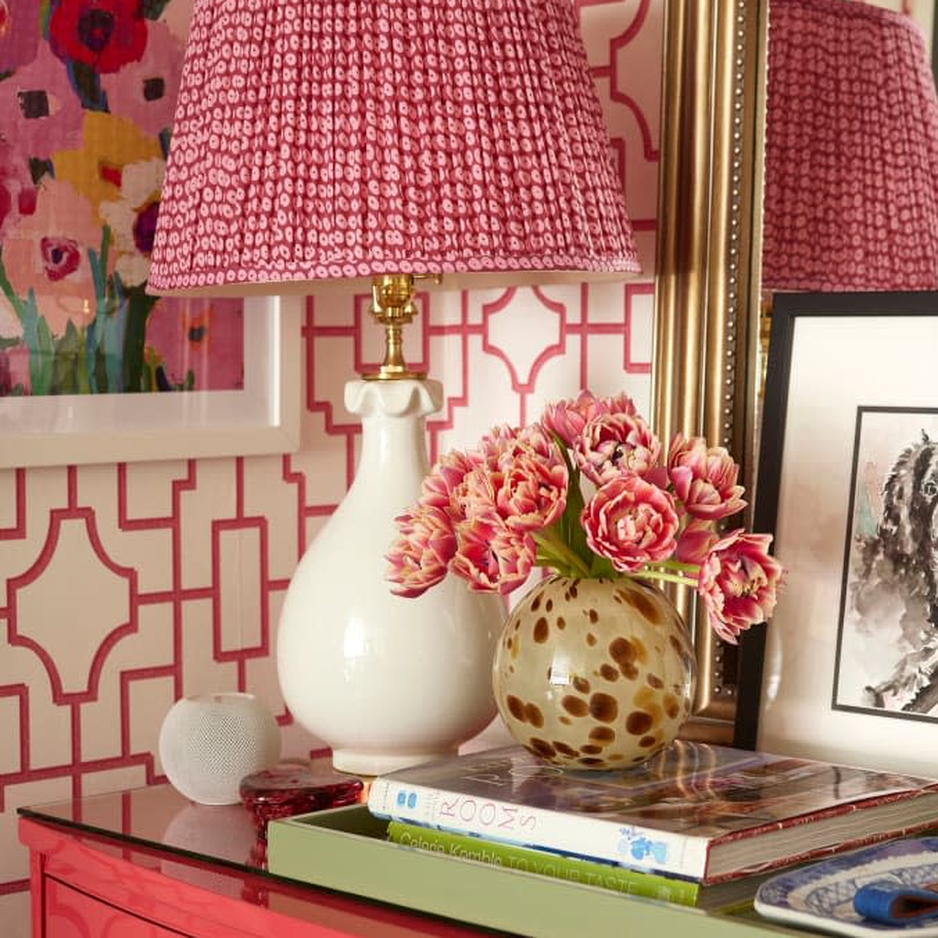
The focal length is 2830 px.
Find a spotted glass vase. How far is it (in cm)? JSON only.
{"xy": [594, 672], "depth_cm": 204.9}
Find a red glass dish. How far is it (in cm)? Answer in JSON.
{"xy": [297, 791], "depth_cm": 218.2}
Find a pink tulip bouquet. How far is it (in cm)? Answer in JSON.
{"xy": [587, 514], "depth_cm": 203.7}
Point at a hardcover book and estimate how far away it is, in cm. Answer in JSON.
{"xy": [668, 806], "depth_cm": 195.6}
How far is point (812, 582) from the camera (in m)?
2.220
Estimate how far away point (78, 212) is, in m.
2.431
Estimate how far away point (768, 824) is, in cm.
191.1
